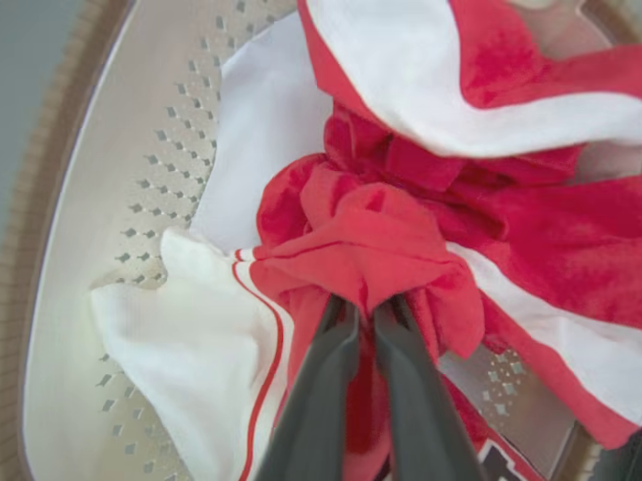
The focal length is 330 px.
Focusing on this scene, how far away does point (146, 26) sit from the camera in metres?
0.146

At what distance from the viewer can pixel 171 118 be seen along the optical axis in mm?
179

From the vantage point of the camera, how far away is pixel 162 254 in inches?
7.97

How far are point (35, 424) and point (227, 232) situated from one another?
0.443ft

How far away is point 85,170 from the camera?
0.473 feet

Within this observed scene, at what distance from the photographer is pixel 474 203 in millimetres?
141

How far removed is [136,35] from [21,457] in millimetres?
182

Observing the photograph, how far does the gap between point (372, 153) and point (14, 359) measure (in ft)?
0.548

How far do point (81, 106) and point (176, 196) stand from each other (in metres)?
0.071

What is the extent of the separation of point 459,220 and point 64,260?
0.567 ft

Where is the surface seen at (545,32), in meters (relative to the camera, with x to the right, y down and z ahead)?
(0.089, -0.083, 0.120)

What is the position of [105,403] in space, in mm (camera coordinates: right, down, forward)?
(-110, 83, 172)

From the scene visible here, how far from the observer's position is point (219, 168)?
0.228 metres

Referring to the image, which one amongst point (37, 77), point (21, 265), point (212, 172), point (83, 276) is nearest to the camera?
point (21, 265)

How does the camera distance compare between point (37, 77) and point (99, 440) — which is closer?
point (99, 440)

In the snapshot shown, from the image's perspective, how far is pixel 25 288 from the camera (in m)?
0.134

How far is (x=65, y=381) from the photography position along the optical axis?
152 millimetres

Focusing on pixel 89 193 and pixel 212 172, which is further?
pixel 212 172

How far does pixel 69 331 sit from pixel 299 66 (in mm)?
182

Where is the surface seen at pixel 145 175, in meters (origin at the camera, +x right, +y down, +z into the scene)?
(-0.087, -0.032, 0.174)

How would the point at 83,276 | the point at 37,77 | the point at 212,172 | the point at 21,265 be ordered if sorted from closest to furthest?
1. the point at 21,265
2. the point at 83,276
3. the point at 212,172
4. the point at 37,77

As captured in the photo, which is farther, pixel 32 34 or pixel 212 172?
pixel 32 34

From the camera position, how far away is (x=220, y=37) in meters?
0.176
